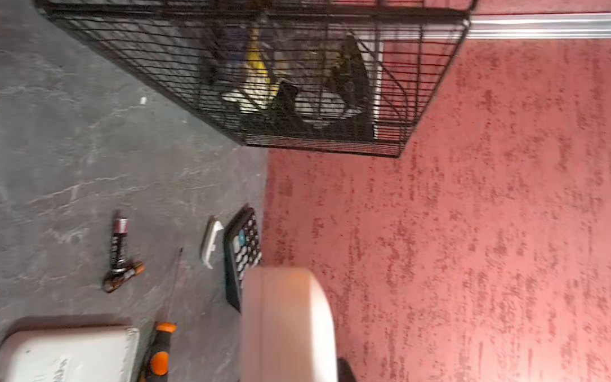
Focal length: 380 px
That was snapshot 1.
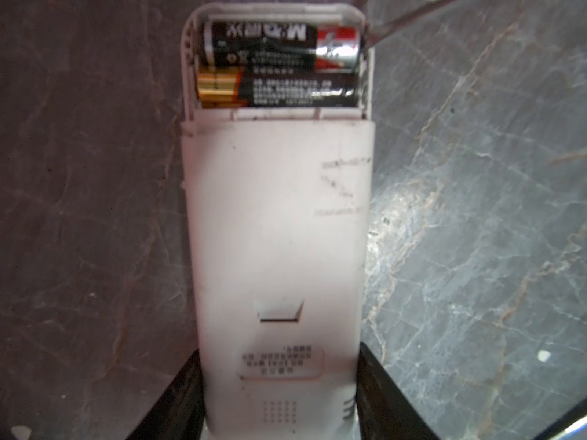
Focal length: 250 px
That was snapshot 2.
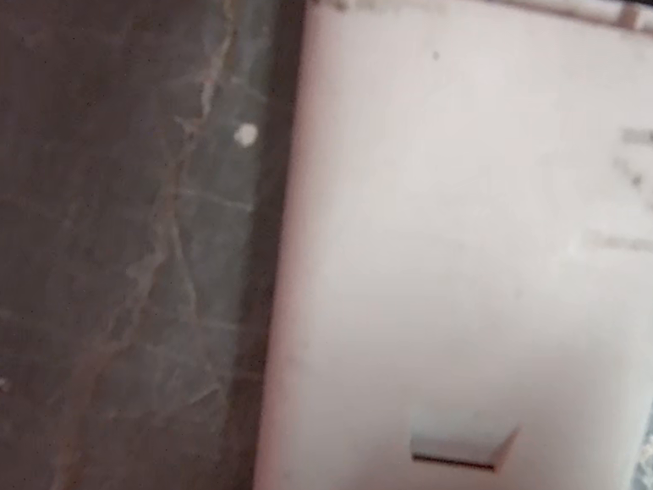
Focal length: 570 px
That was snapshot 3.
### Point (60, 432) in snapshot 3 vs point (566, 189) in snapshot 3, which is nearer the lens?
Point (566, 189) in snapshot 3 is closer.

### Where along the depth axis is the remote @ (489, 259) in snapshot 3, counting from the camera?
It's roughly 6.9 centimetres from the lens.

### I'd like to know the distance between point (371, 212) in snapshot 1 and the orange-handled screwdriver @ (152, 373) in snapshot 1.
Looks like 53.7 centimetres.

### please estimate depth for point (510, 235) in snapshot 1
It's 76.3 centimetres away.

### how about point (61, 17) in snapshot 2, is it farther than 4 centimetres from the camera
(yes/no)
Yes.

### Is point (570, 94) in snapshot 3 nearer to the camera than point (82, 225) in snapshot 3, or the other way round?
Point (570, 94) in snapshot 3 is closest.

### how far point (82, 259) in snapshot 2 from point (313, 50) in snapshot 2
I'd say 10.1 centimetres.

